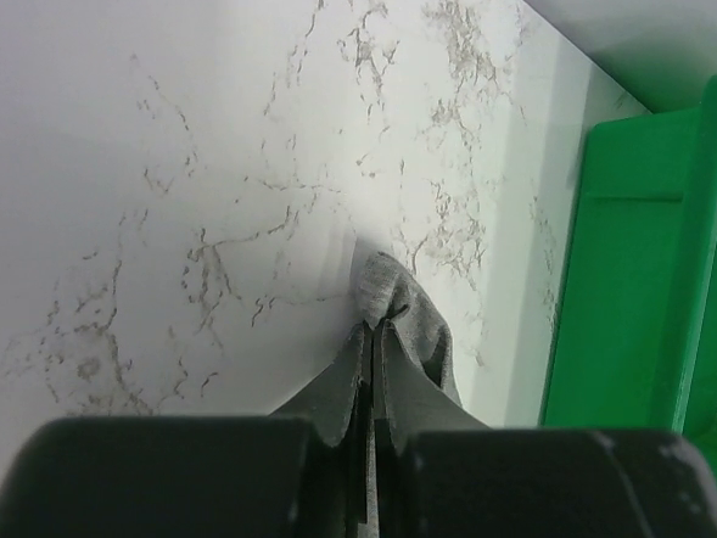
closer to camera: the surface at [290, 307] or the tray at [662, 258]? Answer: The surface at [290, 307]
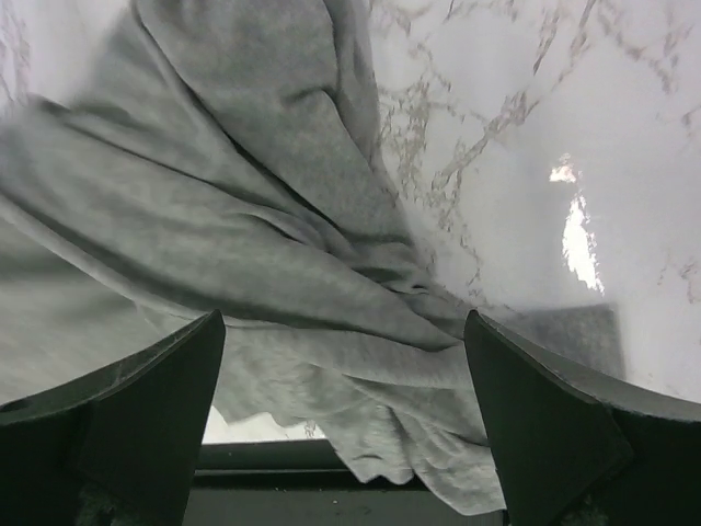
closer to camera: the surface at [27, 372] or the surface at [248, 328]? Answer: The surface at [248, 328]
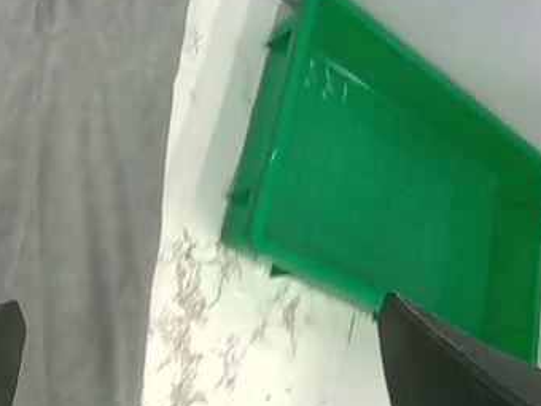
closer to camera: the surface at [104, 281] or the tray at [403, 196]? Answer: The surface at [104, 281]
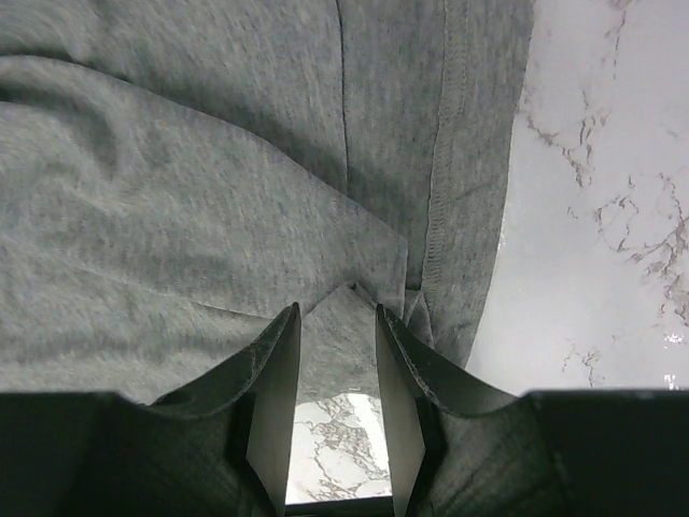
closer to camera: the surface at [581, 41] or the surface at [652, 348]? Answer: The surface at [581, 41]
